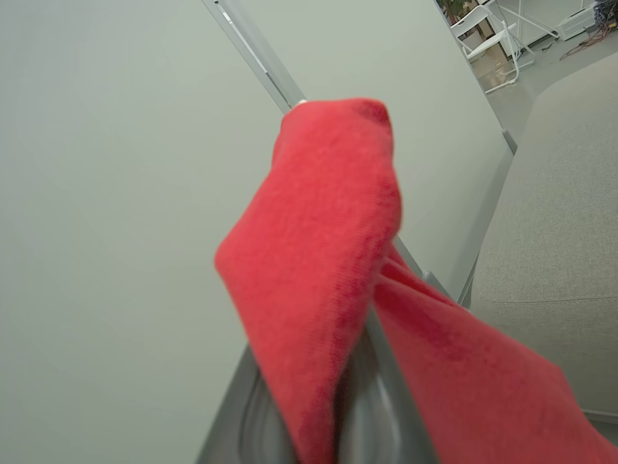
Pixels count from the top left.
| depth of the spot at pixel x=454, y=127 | 1115 millimeters |
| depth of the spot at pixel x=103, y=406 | 417 millimeters |
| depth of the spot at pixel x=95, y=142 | 457 millimeters |
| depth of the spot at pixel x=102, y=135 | 464 millimeters |
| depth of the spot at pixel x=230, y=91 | 613 millimeters |
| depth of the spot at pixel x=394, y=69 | 955 millimeters |
